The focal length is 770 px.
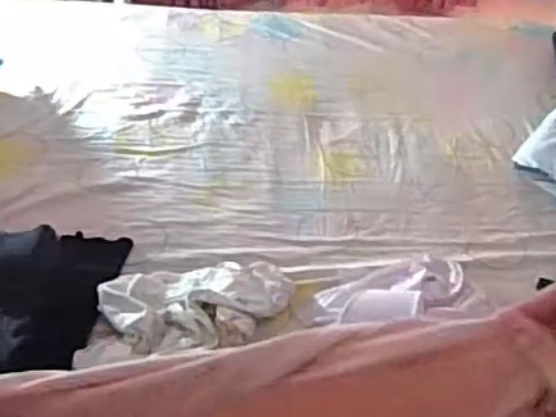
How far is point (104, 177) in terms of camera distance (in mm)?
1494

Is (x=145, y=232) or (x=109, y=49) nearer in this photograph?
(x=145, y=232)

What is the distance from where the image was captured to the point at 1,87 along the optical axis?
1649 mm

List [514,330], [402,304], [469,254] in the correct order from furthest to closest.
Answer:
[469,254], [402,304], [514,330]

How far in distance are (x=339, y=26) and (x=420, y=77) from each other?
289mm

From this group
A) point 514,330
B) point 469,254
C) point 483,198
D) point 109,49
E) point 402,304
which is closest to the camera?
point 514,330

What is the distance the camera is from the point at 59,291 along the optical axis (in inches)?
49.23

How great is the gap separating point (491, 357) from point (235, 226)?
3.490 ft

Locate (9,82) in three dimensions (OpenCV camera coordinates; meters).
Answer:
(-0.575, -0.270, 1.665)

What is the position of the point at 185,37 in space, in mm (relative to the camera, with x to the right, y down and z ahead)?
(-221, -409, 1840)

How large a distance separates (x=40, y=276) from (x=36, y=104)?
530mm

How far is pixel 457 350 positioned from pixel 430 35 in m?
1.550

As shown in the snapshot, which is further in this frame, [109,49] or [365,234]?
[109,49]

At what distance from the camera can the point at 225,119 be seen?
1.648 meters

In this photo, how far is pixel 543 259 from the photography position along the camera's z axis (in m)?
1.416

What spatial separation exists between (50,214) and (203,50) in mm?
598

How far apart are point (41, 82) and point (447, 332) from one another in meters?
1.455

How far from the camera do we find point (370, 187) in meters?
1.550

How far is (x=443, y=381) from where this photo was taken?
42.5 cm

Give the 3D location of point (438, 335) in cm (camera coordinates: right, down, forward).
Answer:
(8.5, 6.8, 40.4)

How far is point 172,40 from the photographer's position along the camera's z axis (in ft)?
5.993

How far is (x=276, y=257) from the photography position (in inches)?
54.55

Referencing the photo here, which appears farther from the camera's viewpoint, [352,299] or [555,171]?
[555,171]
